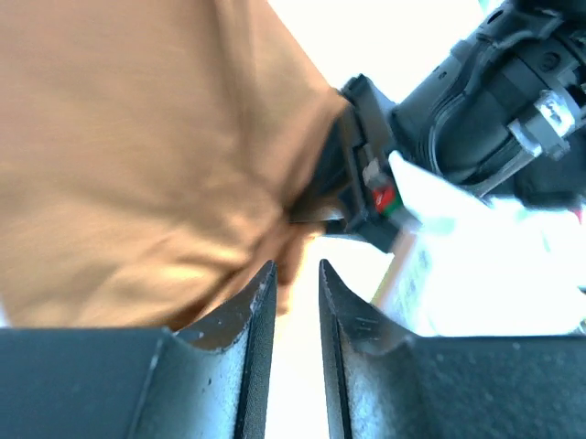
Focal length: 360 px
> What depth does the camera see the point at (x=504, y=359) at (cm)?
3.3 cm
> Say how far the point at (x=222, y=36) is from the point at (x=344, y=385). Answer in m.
0.208 m
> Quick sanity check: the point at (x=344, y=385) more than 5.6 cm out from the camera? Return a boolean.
true
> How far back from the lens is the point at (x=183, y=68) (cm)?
19.5 cm
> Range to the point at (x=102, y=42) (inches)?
6.8 in
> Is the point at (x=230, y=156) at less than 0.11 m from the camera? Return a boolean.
false
